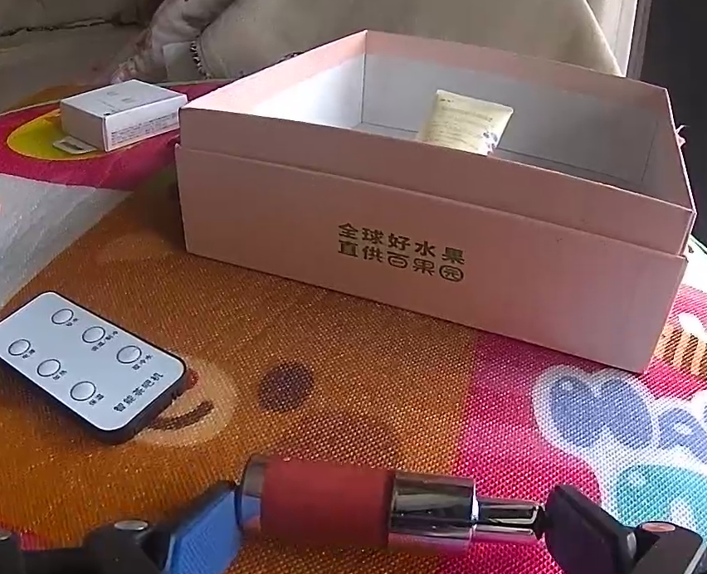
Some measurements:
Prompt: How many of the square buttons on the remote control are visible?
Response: The buttons are round, not square; six are visible.

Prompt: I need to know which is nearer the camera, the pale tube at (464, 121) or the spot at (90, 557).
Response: spot at (90, 557)

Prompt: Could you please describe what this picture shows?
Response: A gripper holds a red and silver cylindrical object above a colourful cartoon-patterned cloth, on which rest a remote control, a small white box and an open pink box with a pale tube inside.

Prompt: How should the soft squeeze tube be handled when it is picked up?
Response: Grip it gently to avoid squeezing out its contents.

